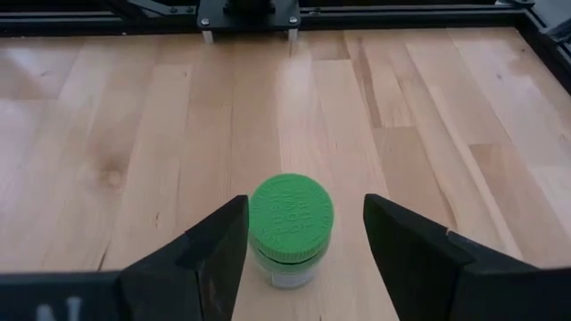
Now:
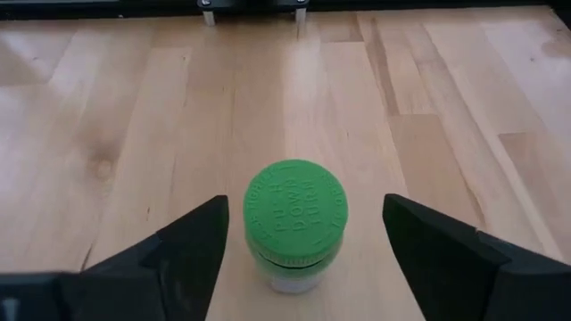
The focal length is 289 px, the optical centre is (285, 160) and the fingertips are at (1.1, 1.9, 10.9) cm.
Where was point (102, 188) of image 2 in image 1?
[113, 197]
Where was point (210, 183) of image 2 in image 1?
[212, 191]
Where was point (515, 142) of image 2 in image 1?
[482, 152]
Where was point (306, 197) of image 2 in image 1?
[299, 205]
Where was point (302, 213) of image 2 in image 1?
[297, 218]
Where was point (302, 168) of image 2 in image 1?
[295, 180]
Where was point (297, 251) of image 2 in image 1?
[293, 249]
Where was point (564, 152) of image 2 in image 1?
[524, 161]
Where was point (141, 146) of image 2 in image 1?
[148, 158]
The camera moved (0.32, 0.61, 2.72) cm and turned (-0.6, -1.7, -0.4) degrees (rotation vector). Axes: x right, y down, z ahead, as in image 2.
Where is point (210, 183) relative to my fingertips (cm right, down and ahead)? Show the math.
Match in image 1: (212, 191)
Lens distortion: small
Corrected for the turn = (212, 191) rotated by (0.6, 1.7, 0.4) degrees = (221, 187)
Disparity in x = 221 - 210 = 11 px
Pixels from centre = 221 - 285 = -64 px
Depth = (focal length * move right - pixels from centre * move ahead) / disparity = (289 * 0.32 - (-64) * 2.72) / 11 = (92.48 - (-174.08)) / 11 = 266.56 / 11 = 24.2 cm
Right of the camera = (x - centre x) * depth / focal length = (210 - 285) * 24.2 / 289 = -6.3 cm
Down from the camera = (y - centre y) * depth / focal length = (183 - 160) * 24.2 / 289 = 1.9 cm
Offset = (right, down, depth) - fingertips = (-6.3, 1.9, 24.2) - (1.1, 1.9, 10.9) = (-7.4, 0.0, 13.3) cm
Between the fingers? no
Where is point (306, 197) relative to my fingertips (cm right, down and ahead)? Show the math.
Match in image 1: (299, 205)
Lens distortion: small
Corrected for the turn = (299, 205) rotated by (0.6, 1.7, 0.4) degrees = (307, 202)
Disparity in y = 202 - 197 = 5 px, too small to triangulate
Depth by eye ~ 12.7 cm
Right of the camera = (x - centre x) * depth / focal length = (306 - 285) * 12.7 / 289 = 0.9 cm
Down from the camera = (y - centre y) * depth / focal length = (197 - 160) * 12.7 / 289 = 1.6 cm
Offset = (right, down, depth) - fingertips = (0.9, 1.6, 12.7) - (1.1, 1.9, 10.9) = (-0.2, -0.3, 1.8) cm
Between the fingers? no
